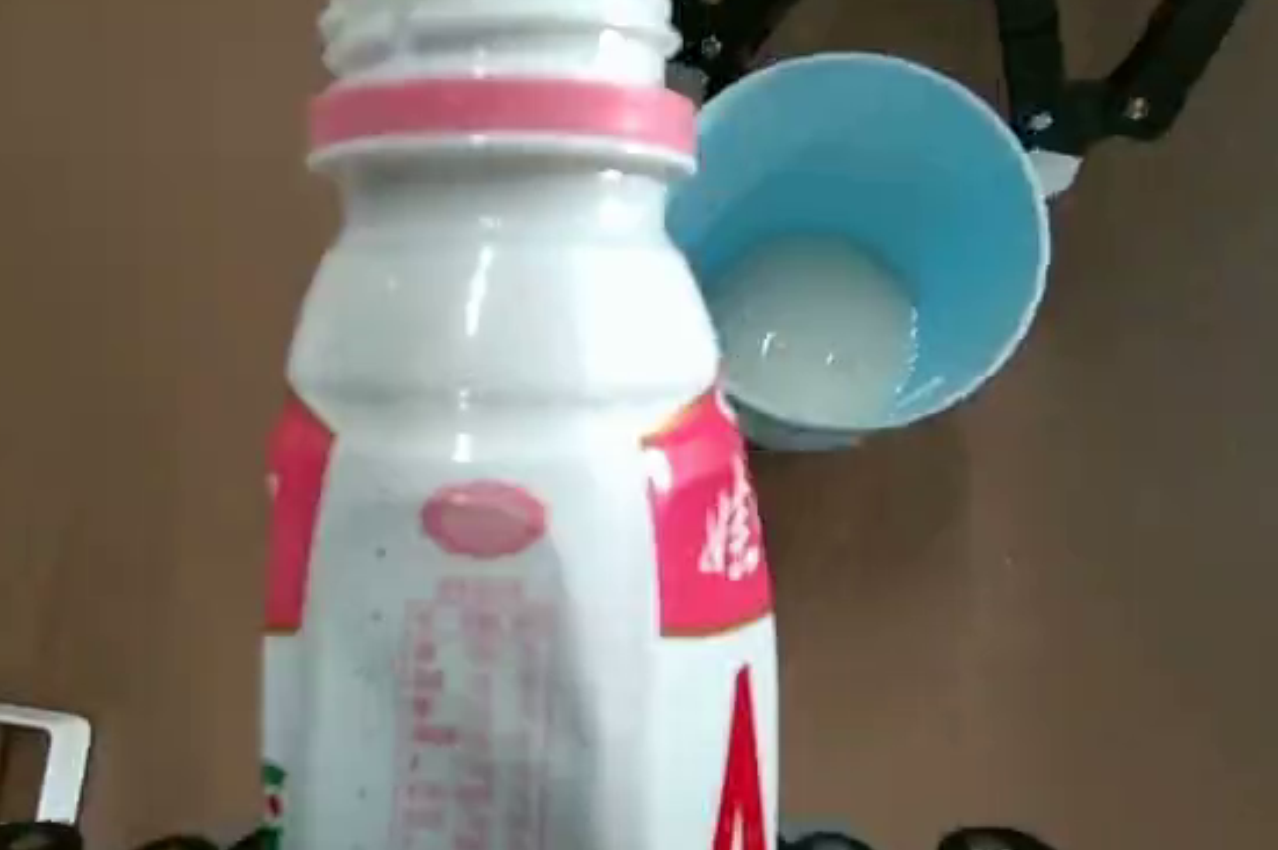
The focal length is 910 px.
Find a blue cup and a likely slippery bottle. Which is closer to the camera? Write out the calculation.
Blue cup: pixel (865, 154), depth ≈ 20.8 cm
Likely slippery bottle: pixel (521, 688), depth ≈ 8.4 cm
Comparison: 8.4 < 20.8
Answer: likely slippery bottle
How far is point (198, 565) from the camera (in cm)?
26.3
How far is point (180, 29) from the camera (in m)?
0.29
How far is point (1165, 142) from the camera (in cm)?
25.3
